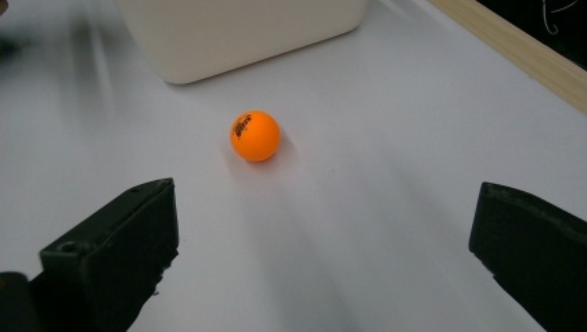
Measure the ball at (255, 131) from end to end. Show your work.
Physical size ~ 4.0 cm
Endpoints: (255, 111), (255, 162)
Apparent size = 162 - 111 = 51 px
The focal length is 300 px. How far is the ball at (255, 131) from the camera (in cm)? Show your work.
Depth = focal length * physical size / apparent size = 300 * 4.0 / 51 = 23.5 cm
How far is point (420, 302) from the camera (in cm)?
19.2
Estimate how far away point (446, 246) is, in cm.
21.2
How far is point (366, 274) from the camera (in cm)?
20.2
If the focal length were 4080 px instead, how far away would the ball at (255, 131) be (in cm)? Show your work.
Depth = focal length * physical size / apparent size = 4080 * 4.0 / 51 = 320.0 cm
